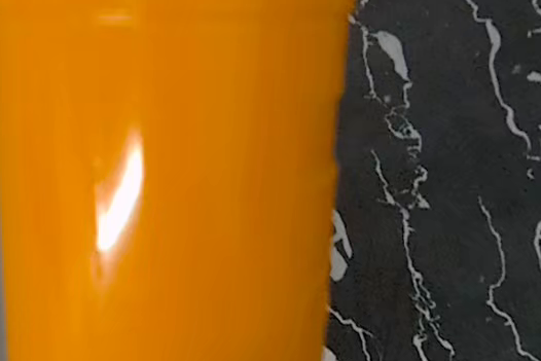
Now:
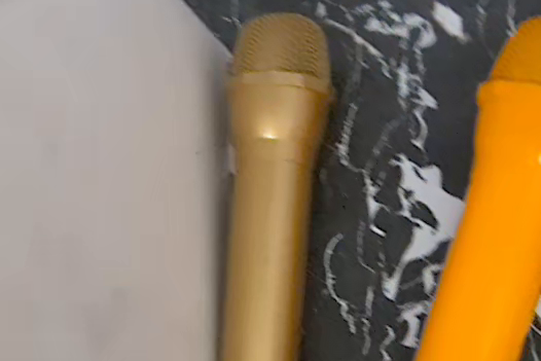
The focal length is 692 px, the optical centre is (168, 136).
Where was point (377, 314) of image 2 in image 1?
out of view
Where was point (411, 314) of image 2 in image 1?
out of view
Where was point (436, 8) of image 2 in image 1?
hidden
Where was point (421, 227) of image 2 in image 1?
hidden
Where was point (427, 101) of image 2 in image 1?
hidden
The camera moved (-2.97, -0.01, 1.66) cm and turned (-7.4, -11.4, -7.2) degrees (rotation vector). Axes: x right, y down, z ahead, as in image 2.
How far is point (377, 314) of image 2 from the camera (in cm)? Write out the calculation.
In image 1: out of view, so can't triangulate
Depth ~ 29.7 cm
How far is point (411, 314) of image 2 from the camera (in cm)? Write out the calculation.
In image 1: out of view, so can't triangulate
Depth ~ 29.1 cm
